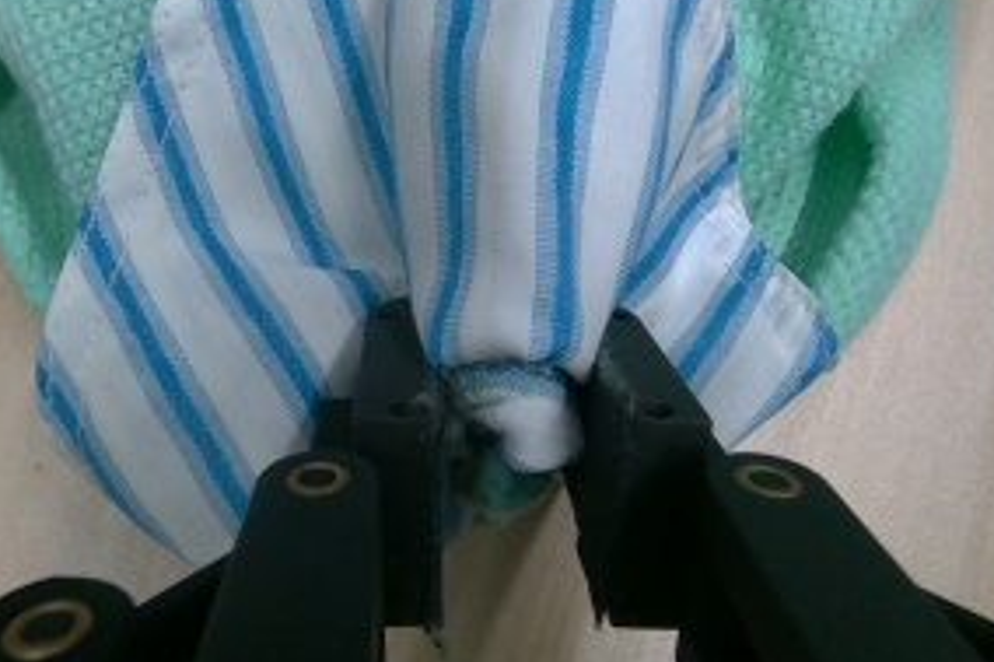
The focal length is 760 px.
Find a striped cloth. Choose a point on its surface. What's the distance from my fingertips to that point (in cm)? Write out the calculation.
Where the fingertips would meet: pixel (495, 362), depth ≈ 11.4 cm
Striped cloth: pixel (428, 124), depth ≈ 8.2 cm
Forward = object depth - fingertip depth = 8.2 - 11.4 = -3.2 cm
Right of the fingertips ≈ -1.0 cm
Down from the fingertips ≈ -2.8 cm
Total distance = √(forward² + right² + down²) = √((-3.2)² + (-1.0)² + (-2.8)²) = 4.4 cm
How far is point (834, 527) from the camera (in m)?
0.06
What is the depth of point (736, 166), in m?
0.10
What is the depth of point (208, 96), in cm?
9.3
